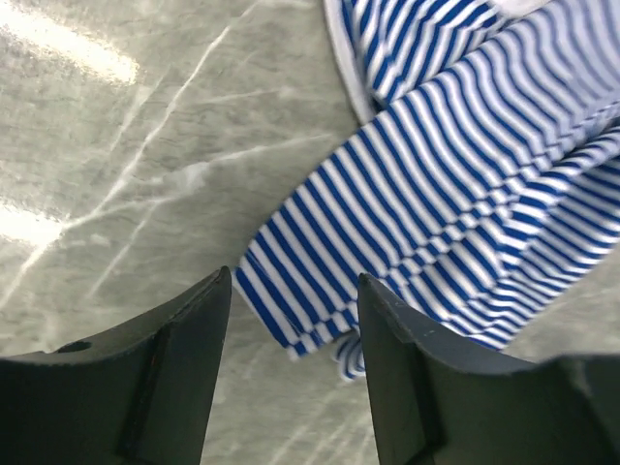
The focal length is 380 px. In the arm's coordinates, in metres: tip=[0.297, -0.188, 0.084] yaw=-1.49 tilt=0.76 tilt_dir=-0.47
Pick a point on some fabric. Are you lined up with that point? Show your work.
Fabric: at (472, 196)
Going straight down, the gripper lands at: (240, 235)
Offset right in the image ≈ 0.116 m
Offset up in the image ≈ 0.024 m
Image right, in the arm's axes = (cos(yaw), sin(yaw)) = (cos(-1.49), sin(-1.49)) = (0.081, -0.997)
Image up, in the arm's axes = (-sin(yaw), cos(yaw)) = (0.997, 0.081)
Move = offset right * image right + offset up * image up = 0.116 * (0.081, -0.997) + 0.024 * (0.997, 0.081) = (0.033, -0.114) m
New position = tip + move = (0.297, -0.188) + (0.033, -0.114) = (0.330, -0.302) m
Distance to move = sqrt(0.033^2 + (-0.114)^2) = 0.119 m
Lined up (within 0.02 m)? 0.119 >= 0.02, so no
